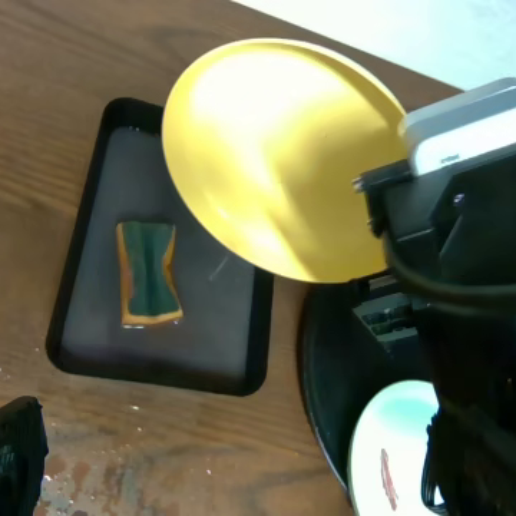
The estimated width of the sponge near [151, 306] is 4.5 centimeters.
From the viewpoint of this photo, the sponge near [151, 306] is 41.9 centimeters away.
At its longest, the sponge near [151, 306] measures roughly 9.5 centimeters.
